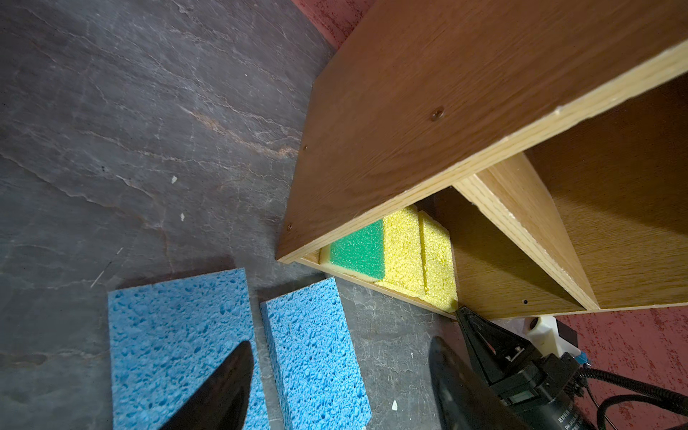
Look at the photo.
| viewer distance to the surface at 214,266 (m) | 0.186 |
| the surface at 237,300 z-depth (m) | 0.174 |
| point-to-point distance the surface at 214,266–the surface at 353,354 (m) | 0.143 |
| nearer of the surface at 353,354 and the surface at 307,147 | surface at 353,354 |
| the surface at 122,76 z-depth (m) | 0.189 |
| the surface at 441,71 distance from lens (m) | 0.142 |
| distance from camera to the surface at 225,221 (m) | 0.203 |
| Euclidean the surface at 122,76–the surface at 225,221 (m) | 0.130 |
